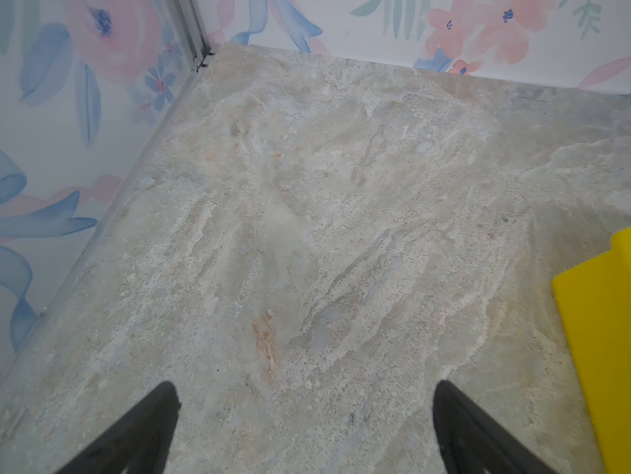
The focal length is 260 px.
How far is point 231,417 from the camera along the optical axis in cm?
20.6

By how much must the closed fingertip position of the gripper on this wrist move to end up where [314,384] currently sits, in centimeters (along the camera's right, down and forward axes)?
(0.3, 6.2, 12.5)

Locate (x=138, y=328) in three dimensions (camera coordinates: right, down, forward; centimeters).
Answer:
(-16.2, 7.9, 23.5)

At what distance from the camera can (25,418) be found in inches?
8.00

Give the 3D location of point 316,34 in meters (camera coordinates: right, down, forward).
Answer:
(0.001, -0.293, 0.418)

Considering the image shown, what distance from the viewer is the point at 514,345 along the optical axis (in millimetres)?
234

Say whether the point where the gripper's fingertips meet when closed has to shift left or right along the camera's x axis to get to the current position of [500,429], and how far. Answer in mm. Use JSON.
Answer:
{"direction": "right", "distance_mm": 53}

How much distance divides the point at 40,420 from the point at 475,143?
0.505 metres

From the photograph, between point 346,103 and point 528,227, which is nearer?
point 528,227

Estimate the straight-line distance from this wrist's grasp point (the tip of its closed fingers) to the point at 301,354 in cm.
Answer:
14.2

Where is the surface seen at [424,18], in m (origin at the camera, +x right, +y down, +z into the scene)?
(0.149, -0.280, 0.377)

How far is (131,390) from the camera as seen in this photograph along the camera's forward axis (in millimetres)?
213

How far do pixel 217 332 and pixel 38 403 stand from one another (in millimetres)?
151

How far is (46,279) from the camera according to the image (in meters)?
0.283

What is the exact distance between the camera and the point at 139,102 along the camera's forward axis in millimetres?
374

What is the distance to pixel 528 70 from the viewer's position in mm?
401

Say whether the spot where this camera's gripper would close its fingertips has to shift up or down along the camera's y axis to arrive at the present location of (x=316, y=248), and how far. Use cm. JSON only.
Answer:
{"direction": "up", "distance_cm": 4.1}

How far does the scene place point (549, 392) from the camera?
0.219 m

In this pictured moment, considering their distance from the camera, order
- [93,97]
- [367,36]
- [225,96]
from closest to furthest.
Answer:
[93,97] → [225,96] → [367,36]

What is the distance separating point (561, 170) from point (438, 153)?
0.138 metres

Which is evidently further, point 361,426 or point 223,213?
point 223,213

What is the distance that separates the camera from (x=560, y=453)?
20.1 cm

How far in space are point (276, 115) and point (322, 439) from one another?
13.43 inches

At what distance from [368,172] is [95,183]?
342 mm

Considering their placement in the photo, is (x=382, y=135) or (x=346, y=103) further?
(x=346, y=103)

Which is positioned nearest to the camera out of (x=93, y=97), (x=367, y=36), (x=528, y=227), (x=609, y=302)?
(x=609, y=302)

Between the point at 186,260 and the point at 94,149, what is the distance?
196 millimetres
